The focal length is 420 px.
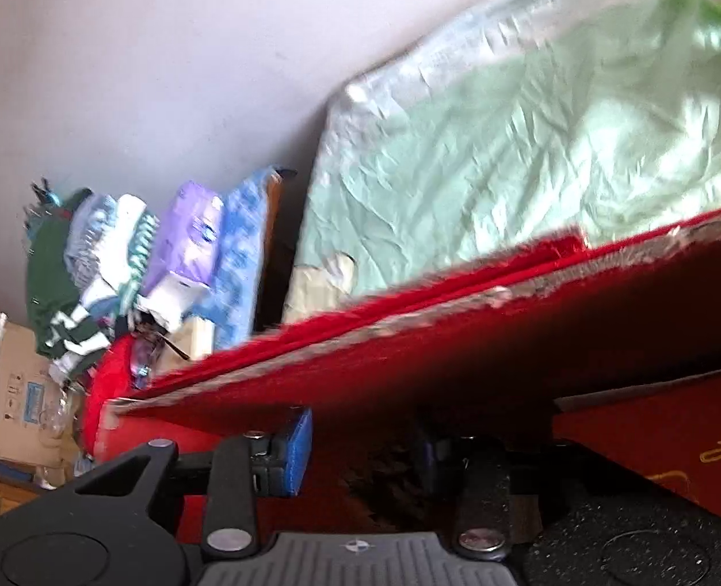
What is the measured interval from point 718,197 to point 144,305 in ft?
1.781

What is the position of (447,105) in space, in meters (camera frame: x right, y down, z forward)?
(0.071, -0.154, 0.325)

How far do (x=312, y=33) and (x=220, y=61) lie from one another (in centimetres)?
12.4

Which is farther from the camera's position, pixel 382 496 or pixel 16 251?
pixel 16 251

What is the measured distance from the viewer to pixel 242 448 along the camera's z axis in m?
0.084

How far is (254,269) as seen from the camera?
450 millimetres

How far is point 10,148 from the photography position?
0.572 m

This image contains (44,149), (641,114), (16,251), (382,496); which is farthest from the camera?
(16,251)

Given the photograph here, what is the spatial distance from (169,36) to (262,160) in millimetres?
241

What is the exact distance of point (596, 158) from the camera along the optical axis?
0.218 m

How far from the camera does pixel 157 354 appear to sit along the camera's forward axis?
484 mm

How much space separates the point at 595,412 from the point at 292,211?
475mm

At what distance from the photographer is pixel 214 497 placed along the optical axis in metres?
0.065

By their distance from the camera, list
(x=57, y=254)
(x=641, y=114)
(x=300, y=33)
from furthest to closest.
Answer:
(x=57, y=254)
(x=300, y=33)
(x=641, y=114)

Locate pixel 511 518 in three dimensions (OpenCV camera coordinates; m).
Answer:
(0.024, 0.036, 0.059)

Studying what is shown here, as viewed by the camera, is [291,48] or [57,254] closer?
[291,48]

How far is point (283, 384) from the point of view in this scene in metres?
0.127

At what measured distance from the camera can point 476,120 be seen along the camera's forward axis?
0.977 feet

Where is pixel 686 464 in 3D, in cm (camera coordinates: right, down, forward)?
(10.6, 5.4, 10.1)

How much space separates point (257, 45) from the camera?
0.436 m

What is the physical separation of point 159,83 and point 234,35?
13.9cm

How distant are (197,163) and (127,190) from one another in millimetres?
177

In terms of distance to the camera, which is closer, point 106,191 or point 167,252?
point 167,252
